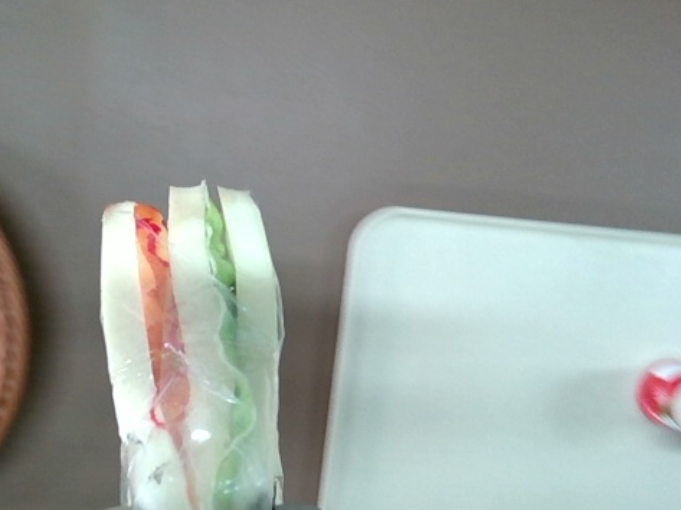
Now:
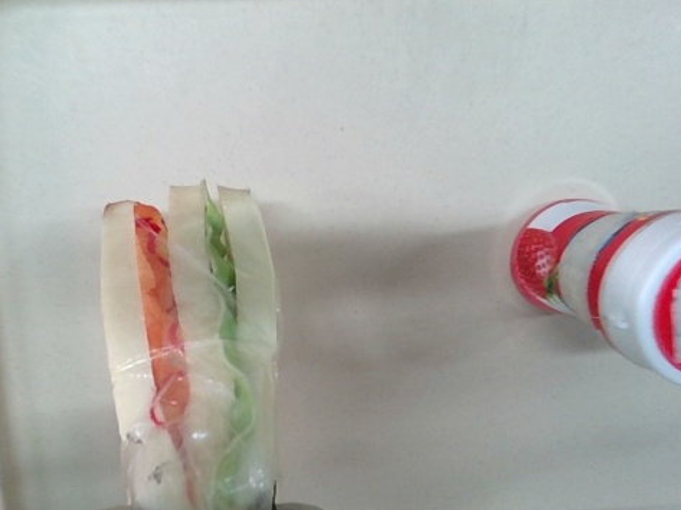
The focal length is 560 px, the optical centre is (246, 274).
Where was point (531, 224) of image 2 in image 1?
[651, 370]
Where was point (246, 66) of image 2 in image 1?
[507, 266]
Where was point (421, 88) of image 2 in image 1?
[599, 290]
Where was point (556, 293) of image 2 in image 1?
[669, 415]
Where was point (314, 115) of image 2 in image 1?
[539, 296]
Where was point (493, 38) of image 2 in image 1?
[642, 269]
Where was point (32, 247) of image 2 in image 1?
[373, 344]
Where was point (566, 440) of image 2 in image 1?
[659, 504]
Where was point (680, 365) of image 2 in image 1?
out of view
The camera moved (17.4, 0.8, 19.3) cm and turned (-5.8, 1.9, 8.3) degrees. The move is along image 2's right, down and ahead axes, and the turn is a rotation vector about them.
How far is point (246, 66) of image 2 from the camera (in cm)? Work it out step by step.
Match in image 1: (507, 266)
Lens distortion: small
Corrected for the turn = (507, 266) rotated by (5.8, -1.9, -8.3) degrees = (479, 174)
Parallax in x = 479 - 246 = 233 px
Pixels from centre = 479 - 246 = 233 px
Depth = (focal length × move right - pixels from centre × move ahead) / parallax = (560 × 17.4 - 233 × 19.3) / 233 = (9744 - 4496.9) / 233 = 5247.1 / 233 = 22.5 cm
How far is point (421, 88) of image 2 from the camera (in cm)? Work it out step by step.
Match in image 1: (599, 290)
Lens distortion: small
Corrected for the turn = (599, 290) rotated by (5.8, -1.9, -8.3) degrees = (570, 184)
Parallax in x = 570 - 421 = 149 px
Pixels from centre = 570 - 246 = 324 px
Depth = (focal length × move right - pixels from centre × move ahead) / parallax = (560 × 17.4 - 324 × 19.3) / 149 = (9744 - 6253.2) / 149 = 3490.8 / 149 = 23.4 cm
